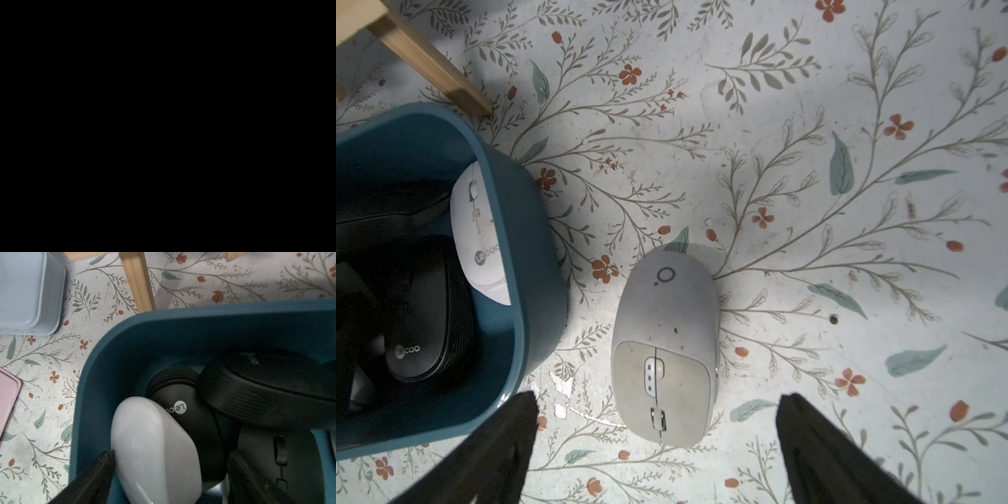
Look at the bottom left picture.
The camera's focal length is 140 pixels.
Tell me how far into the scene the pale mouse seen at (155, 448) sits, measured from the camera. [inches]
3.2 in or so.
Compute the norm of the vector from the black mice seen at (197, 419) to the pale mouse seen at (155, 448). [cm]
About 3.8 cm, straight-line.
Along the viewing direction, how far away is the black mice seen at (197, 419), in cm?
10.4 cm from the camera.
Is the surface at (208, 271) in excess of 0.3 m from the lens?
No.
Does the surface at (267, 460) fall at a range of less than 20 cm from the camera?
Yes.
